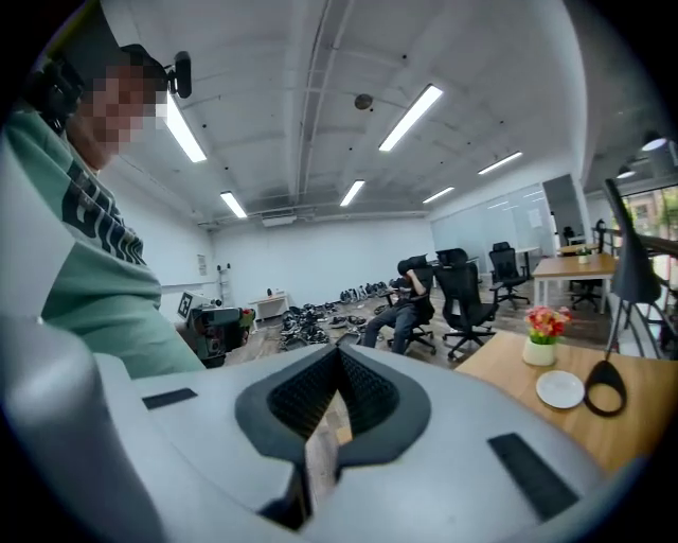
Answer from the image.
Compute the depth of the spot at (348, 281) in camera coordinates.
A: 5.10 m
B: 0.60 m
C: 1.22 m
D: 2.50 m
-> A: 5.10 m
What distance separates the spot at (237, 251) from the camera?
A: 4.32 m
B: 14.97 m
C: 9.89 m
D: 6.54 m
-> A: 4.32 m
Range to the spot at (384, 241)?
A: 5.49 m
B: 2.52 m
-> A: 5.49 m
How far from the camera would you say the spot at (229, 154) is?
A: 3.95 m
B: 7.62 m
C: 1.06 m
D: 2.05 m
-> D: 2.05 m
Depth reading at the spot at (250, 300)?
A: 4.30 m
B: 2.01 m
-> A: 4.30 m
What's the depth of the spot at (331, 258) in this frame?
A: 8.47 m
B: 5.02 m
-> B: 5.02 m
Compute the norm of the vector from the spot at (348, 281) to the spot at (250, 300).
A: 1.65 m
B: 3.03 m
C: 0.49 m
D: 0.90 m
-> B: 3.03 m
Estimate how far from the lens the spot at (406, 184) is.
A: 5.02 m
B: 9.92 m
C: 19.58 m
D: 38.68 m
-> A: 5.02 m
